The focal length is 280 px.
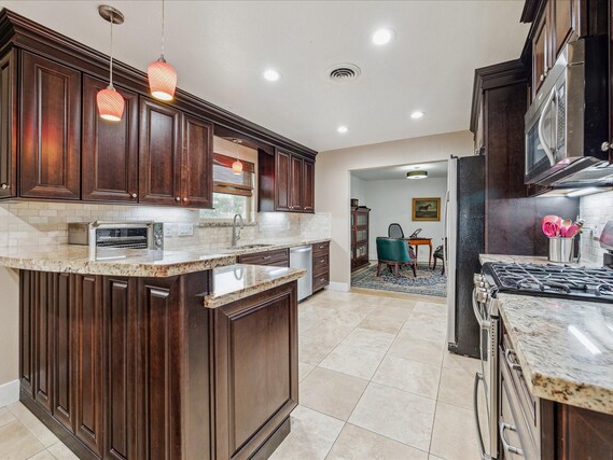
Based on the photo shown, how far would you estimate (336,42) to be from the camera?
2056 mm

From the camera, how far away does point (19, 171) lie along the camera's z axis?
6.16ft

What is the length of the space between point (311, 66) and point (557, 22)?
5.27 ft

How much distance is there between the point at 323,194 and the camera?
518cm

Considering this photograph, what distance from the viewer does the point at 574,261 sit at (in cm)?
193

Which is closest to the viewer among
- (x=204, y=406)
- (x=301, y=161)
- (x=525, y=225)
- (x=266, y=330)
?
(x=204, y=406)

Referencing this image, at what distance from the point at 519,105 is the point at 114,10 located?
3032 mm

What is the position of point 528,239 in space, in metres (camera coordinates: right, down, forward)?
(1.84, 0.08, 2.29)

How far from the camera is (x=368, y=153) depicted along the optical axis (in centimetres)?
473

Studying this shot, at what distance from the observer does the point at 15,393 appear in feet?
6.75

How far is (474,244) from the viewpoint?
2.55 metres

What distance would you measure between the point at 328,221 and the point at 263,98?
103 inches

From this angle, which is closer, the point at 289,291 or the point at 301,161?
the point at 289,291

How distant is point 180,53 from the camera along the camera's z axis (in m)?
2.22

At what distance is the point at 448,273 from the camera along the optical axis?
2678 millimetres

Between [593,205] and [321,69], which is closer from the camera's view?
[593,205]

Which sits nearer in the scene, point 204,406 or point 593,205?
point 204,406

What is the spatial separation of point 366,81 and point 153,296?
2.50 meters

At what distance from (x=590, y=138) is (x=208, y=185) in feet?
9.97

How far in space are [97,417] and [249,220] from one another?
3153 millimetres

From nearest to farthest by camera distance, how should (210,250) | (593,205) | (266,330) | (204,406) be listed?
(204,406) < (266,330) < (593,205) < (210,250)

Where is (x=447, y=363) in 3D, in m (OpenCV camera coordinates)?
(1.23, 1.16, 2.42)

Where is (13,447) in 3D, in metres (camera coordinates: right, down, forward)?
(-1.63, 1.21, 1.63)
